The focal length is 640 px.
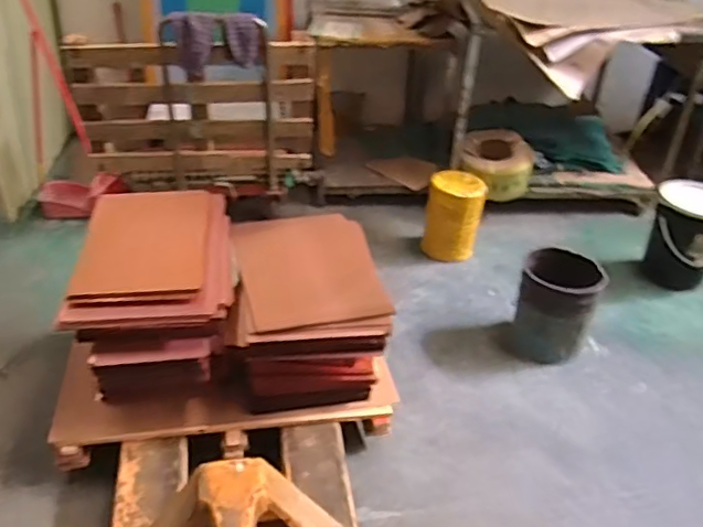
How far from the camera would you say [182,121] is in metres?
2.62

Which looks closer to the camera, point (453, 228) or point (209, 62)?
point (209, 62)

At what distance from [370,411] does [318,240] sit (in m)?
0.53

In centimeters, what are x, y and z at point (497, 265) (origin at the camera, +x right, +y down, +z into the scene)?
(62.2, 0.7, 270.4)

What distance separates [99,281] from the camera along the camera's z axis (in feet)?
5.07

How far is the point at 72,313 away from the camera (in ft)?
4.93

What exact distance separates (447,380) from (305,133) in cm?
122.7

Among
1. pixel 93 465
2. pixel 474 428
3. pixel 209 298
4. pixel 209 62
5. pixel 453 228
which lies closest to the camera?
pixel 209 298

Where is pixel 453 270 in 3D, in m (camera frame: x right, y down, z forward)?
(0.458, 0.032, 2.861)

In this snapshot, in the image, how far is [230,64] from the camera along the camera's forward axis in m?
2.43

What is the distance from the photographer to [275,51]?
2.43 m

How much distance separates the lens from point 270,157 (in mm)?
2767

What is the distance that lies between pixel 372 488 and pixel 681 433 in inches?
39.64

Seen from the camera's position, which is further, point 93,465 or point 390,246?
point 390,246

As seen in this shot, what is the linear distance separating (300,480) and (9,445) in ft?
2.80

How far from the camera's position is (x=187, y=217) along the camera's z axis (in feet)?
5.77

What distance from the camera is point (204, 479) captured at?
1.16 meters

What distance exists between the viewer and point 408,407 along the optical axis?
6.903 ft

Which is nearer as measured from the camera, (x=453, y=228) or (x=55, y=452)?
(x=55, y=452)

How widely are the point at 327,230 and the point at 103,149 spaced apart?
1.29 m

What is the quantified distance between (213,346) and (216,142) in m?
1.34

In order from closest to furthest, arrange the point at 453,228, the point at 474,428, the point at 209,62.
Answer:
the point at 474,428 → the point at 209,62 → the point at 453,228

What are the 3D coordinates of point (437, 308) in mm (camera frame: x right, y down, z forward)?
(342, 177, 2518)
